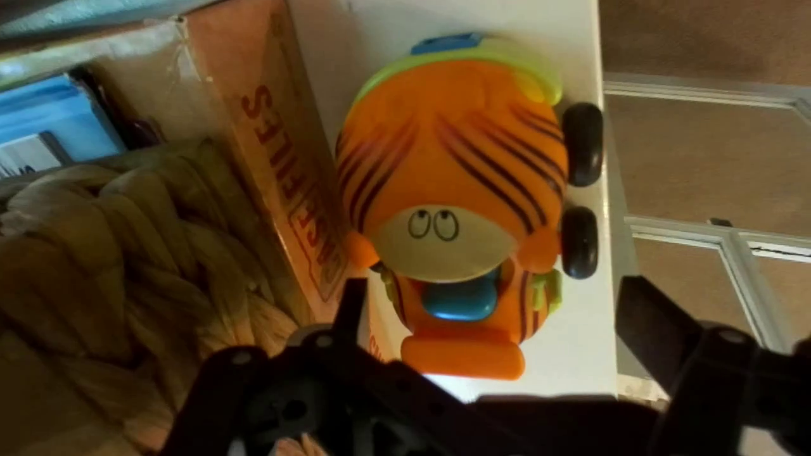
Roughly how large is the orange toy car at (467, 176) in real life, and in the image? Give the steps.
Real span ≈ 12.1 cm
Edge pixels: (457, 374), (475, 35)
Span in the image = √((475 - 457)² + (374 - 35)²) = 339 px
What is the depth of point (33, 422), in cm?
9.1
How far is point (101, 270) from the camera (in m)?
0.107
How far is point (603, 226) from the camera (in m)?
0.199
